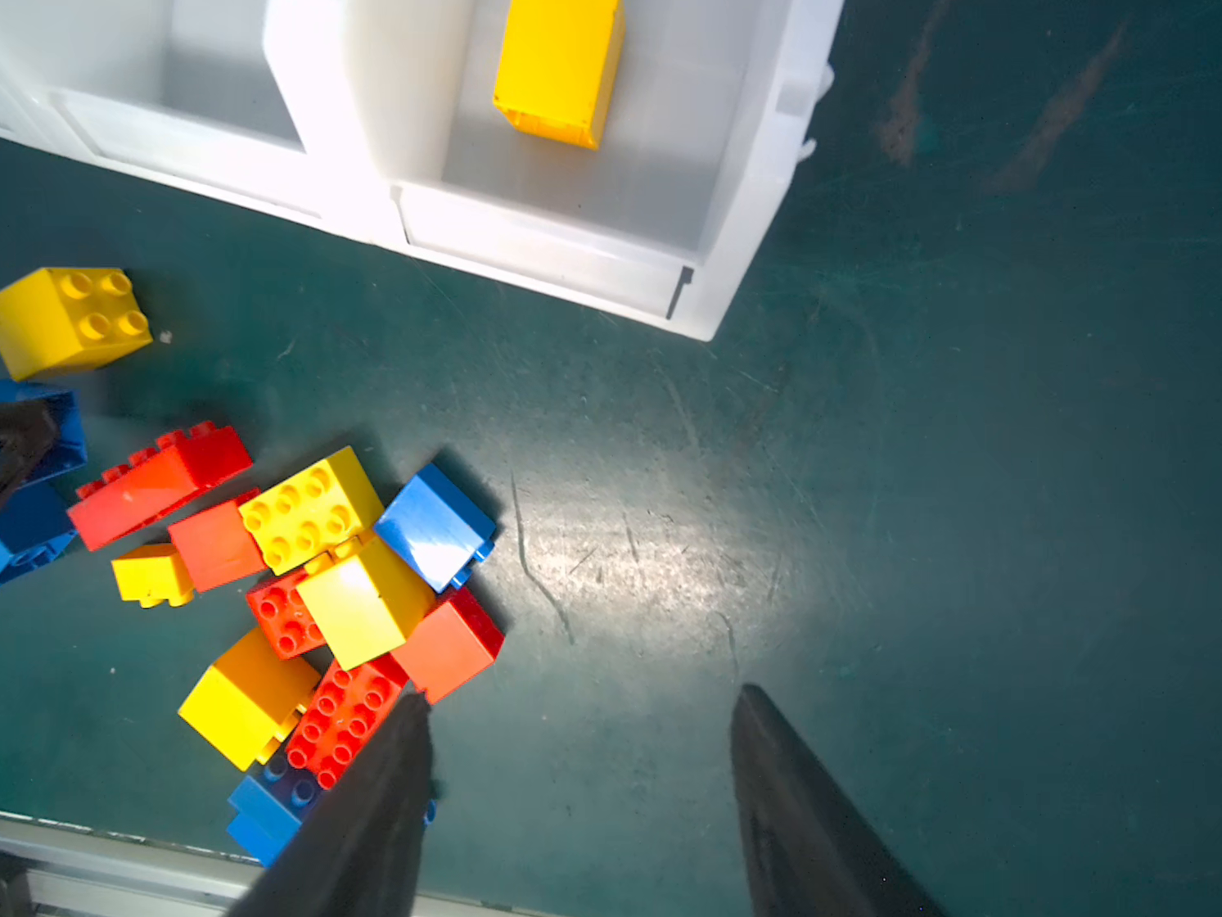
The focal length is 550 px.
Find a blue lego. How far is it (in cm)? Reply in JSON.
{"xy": [431, 524], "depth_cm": 22.5}
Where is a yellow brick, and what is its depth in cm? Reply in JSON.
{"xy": [66, 323], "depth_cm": 21.6}
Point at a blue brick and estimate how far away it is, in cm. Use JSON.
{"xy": [28, 535], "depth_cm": 24.7}
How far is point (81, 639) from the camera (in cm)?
27.9
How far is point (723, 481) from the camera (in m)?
0.219
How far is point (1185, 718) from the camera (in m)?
0.211
